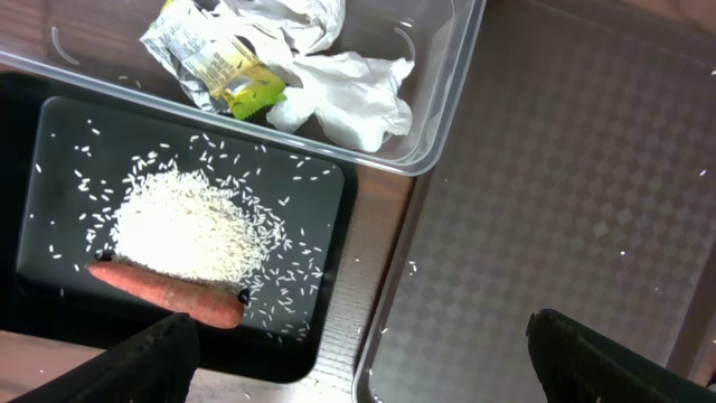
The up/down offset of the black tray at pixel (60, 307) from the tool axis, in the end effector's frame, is 14.1 cm down.
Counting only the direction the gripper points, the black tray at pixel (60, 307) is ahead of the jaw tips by 16.2 cm.
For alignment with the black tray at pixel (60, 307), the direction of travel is left.
